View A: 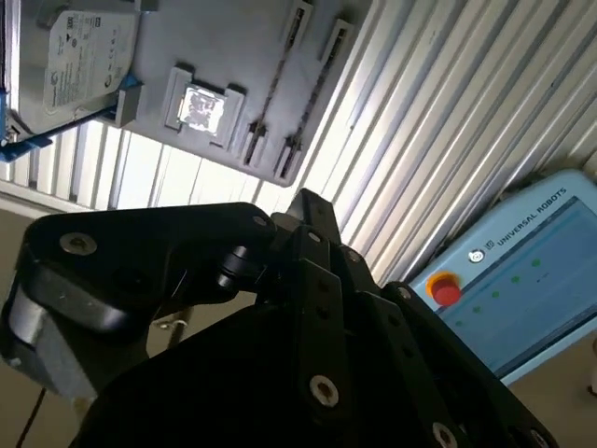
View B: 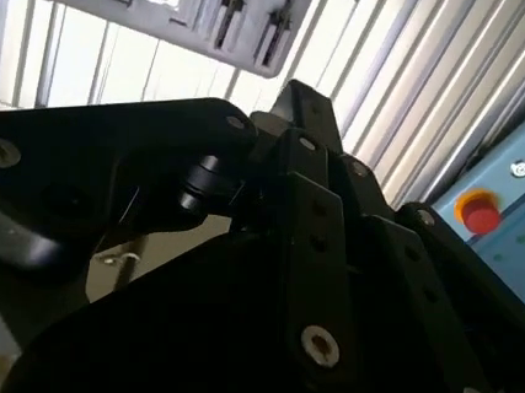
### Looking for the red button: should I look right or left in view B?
Right

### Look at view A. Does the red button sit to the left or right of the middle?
Right

